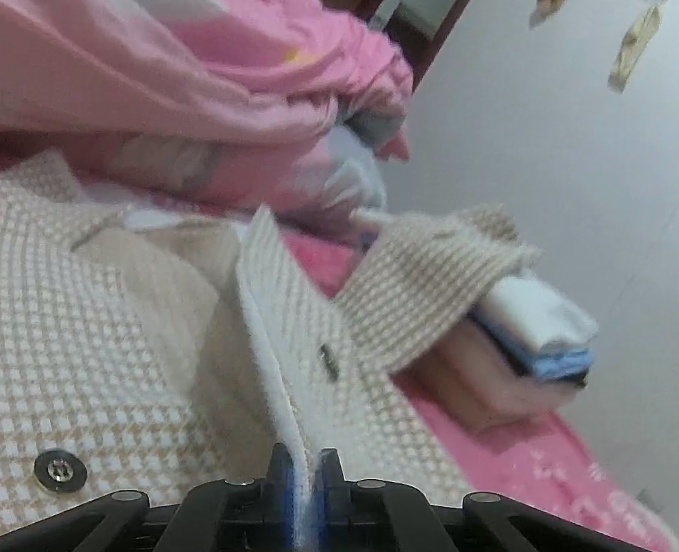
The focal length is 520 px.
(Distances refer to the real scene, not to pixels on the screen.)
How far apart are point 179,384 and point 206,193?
1.311 feet

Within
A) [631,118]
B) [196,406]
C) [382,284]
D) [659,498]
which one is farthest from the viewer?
[631,118]

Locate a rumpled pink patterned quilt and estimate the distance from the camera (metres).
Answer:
(41, 35), 0.338 metres

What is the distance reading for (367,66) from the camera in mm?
849

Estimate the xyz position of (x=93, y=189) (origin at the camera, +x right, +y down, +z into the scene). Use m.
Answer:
(-0.252, -0.095, 0.490)

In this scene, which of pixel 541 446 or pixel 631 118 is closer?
pixel 541 446

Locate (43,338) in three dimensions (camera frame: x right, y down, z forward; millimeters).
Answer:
(-181, 34, 279)

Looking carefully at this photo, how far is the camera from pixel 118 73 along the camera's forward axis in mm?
405

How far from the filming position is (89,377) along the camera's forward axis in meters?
0.270

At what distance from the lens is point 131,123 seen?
1.540ft

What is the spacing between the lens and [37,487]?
0.189m

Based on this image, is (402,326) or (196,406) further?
(402,326)

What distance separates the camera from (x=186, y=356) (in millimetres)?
342

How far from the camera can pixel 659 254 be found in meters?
1.179

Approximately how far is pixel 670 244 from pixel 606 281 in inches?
8.38

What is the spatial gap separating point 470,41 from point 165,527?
2023 mm

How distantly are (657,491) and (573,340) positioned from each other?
87.4cm

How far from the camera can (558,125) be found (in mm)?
1469

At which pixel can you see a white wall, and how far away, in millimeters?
[651,194], 1215 millimeters
